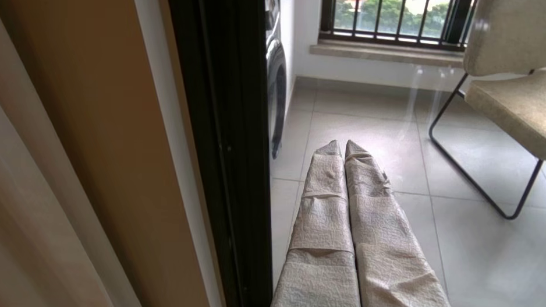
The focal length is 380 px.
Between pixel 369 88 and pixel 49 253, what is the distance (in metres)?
1.878

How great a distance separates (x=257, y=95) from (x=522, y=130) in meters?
1.142

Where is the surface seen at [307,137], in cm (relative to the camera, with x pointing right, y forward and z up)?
(17.4, 187.4, 7.1)

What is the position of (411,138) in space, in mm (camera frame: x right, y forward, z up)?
(704, 1864, 70)

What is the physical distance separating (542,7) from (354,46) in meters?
0.883

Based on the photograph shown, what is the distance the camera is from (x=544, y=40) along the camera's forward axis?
1.572 metres

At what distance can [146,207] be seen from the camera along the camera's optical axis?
2.333 feet

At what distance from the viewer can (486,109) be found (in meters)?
1.496

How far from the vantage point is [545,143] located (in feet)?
4.121

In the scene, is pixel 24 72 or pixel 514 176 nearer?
pixel 24 72

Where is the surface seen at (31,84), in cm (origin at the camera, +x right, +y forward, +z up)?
(-31.0, 53.0, 8.8)

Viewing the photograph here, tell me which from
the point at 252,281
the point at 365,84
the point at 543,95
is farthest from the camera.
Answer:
the point at 365,84

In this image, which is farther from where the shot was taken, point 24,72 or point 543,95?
point 543,95

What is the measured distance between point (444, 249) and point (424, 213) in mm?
181

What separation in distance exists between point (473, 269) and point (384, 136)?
0.784 metres

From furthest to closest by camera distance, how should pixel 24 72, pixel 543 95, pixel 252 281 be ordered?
1. pixel 543 95
2. pixel 252 281
3. pixel 24 72

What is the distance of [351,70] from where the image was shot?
2.134 m

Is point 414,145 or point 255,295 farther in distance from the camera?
point 414,145

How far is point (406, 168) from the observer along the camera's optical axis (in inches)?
67.82

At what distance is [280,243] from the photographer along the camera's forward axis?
1.412 metres

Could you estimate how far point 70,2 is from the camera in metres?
0.498

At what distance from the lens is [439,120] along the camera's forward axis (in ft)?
6.415

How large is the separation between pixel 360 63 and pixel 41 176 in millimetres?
1823
